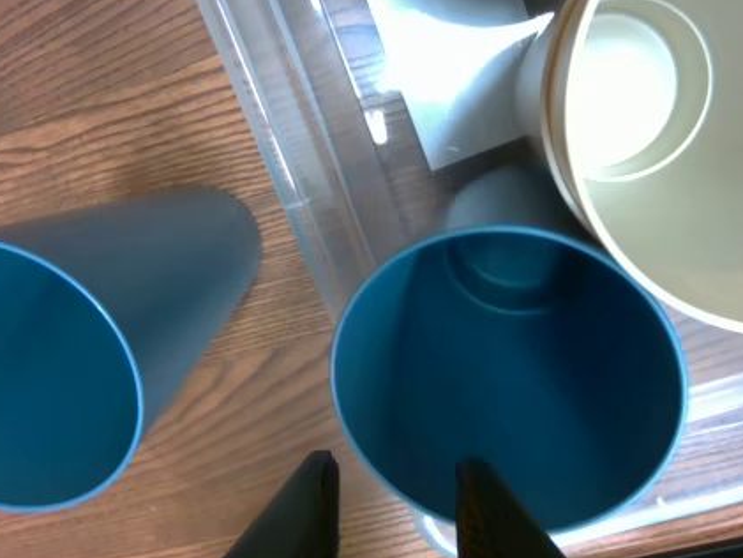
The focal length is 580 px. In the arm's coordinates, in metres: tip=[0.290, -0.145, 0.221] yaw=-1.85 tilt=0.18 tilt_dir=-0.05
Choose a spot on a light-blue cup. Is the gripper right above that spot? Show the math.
Light-blue cup: pixel (32, 327)
Where the gripper would land: (418, 220)
Error right in the picture ≈ -0.162 m
Error up in the picture ≈ -0.033 m
Picture right, in the arm's axes = (cos(yaw), sin(yaw)) = (cos(-1.85), sin(-1.85)) = (-0.276, -0.961)
Picture up, in the arm's axes = (-sin(yaw), cos(yaw)) = (0.961, -0.276)
Move = error right * picture right + error up * picture up = -0.162 * (-0.276, -0.961) + (-0.033) * (0.961, -0.276) = (0.013, 0.165) m
New position = tip + move = (0.290, -0.145) + (0.013, 0.165) = (0.303, 0.020) m
Distance to move = sqrt(0.013^2 + 0.165^2) = 0.166 m
Lined up (within 0.02 m)? 0.166 >= 0.02, so no
